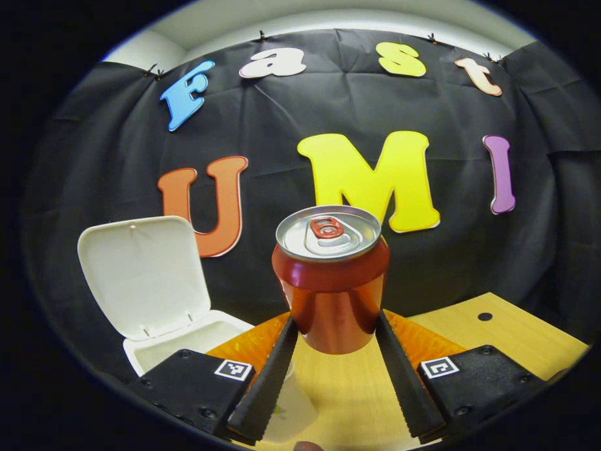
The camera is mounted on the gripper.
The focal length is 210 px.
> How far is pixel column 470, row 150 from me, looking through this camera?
about 40 centimetres
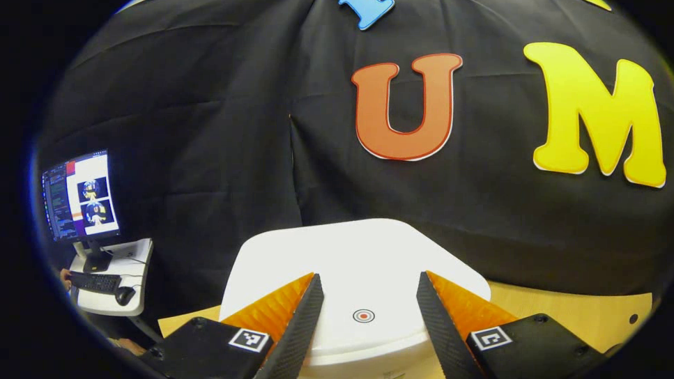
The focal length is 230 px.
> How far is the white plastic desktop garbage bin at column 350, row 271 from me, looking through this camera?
about 17 centimetres
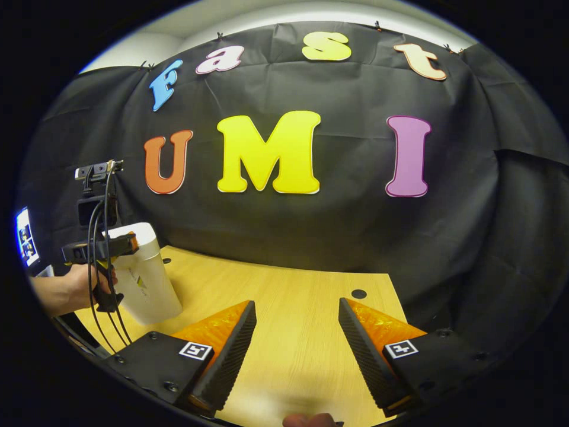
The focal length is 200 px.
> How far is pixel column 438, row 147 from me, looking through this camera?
about 41 centimetres
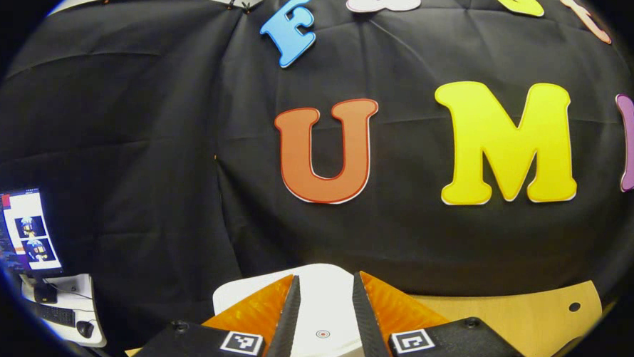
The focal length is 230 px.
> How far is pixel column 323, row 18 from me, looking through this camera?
about 55 centimetres
